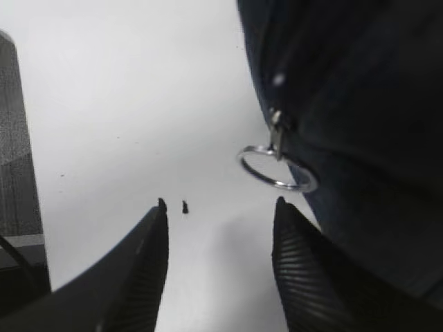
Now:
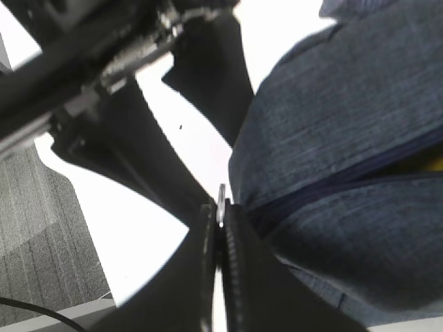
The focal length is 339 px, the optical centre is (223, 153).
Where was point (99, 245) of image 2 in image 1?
[39, 135]
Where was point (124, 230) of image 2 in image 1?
[78, 120]
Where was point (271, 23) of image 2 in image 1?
out of view
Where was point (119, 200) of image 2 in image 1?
[77, 80]
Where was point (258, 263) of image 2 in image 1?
on the gripper
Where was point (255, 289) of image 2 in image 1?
on the gripper
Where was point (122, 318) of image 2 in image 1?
on the gripper
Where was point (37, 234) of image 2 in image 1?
[21, 159]
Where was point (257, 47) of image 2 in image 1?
out of view
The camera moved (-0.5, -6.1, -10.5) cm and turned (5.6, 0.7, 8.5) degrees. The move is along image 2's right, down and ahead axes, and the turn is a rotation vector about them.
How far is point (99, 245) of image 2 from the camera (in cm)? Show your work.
Same point in image 1: (39, 135)
Lens distortion: small
Corrected for the turn = (39, 135) rotated by (-5.6, -0.7, -8.5) degrees = (35, 196)
Disparity in x = 35 - 99 = -64 px
Pixels from centre = 35 - 223 = -188 px
Depth = (focal length * move right - pixels from centre * move ahead) / disparity = (339 * (-0.5) - (-188) * (-10.5)) / (-64) = (-169.5 - 1974) / (-64) = -2143.5 / (-64) = 33.5 cm
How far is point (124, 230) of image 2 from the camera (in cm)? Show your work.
Same point in image 1: (78, 120)
Lens distortion: small
Corrected for the turn = (78, 120) rotated by (-5.6, -0.7, -8.5) degrees = (72, 175)
Disparity in y = 175 - 230 = -55 px
Pixels from centre = 175 - 153 = 22 px
Depth = (focal length * move down - pixels from centre * move ahead) / disparity = (339 * (-6.1) - 22 * (-10.5)) / (-55) = (-2067.9 - (-231)) / (-55) = -1836.9 / (-55) = 33.4 cm
